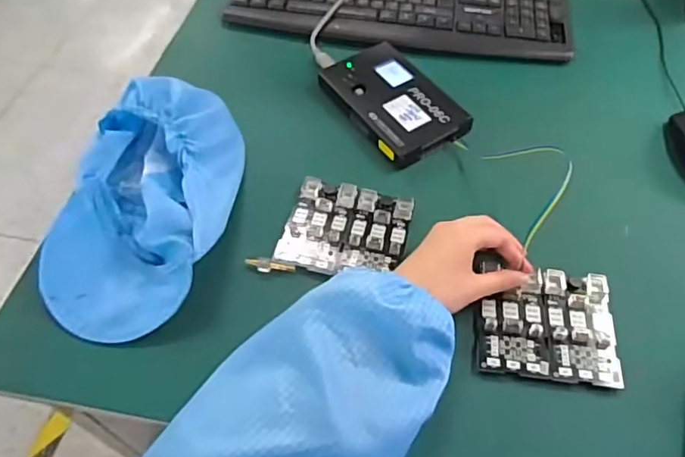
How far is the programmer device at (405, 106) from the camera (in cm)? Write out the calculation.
Opposite edges: (352, 55), (436, 148)
True size ≈ 14.1 cm
Size in pixels = √((436 - 352)² + (148 - 55)²) = 125 px
Focal length ≈ 550 px
Depth = focal length × true size / size in pixels = 550 × 14.1 / 125 = 62.0 cm
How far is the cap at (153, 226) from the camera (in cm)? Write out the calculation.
Opposite edges: (203, 89), (84, 340)
True size ≈ 25.7 cm
Size in pixels = √((203 - 84)² + (340 - 89)²) = 278 px
Depth = focal length × true size / size in pixels = 550 × 25.7 / 278 = 50.8 cm
